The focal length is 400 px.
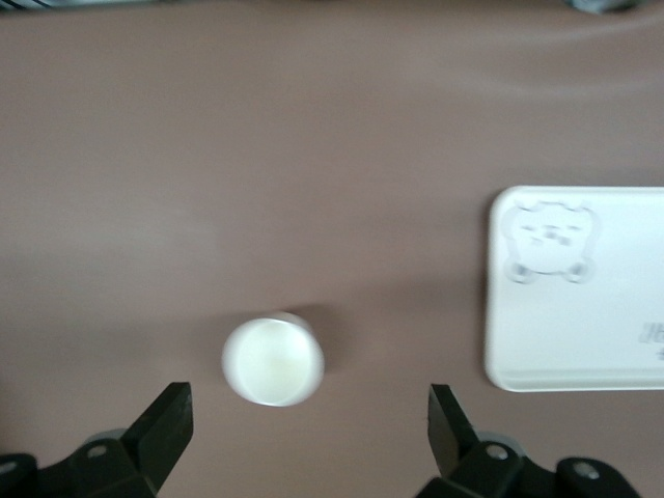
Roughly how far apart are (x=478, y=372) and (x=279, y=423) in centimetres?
22.7

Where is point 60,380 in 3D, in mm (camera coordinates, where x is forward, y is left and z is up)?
(428, 295, -136)

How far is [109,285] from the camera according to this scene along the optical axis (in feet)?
1.387

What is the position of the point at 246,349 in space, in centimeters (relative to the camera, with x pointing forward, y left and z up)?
(36.6, 8.1, -8.7)

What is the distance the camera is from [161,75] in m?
0.411

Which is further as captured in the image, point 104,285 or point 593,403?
point 593,403

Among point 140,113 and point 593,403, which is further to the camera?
point 593,403

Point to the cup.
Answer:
(273, 360)

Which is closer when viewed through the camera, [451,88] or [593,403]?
[451,88]

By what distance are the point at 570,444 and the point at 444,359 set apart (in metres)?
0.178

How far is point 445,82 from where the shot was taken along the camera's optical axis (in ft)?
1.380

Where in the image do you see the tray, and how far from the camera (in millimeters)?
[580,311], 439 millimeters

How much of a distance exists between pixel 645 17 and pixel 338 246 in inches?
15.91

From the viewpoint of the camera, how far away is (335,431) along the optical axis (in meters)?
0.442

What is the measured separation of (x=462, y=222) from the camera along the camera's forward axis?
43.1cm

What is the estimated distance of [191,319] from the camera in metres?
0.428

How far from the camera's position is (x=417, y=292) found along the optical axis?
0.435 m

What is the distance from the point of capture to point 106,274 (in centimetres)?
42.2

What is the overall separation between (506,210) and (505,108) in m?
0.108
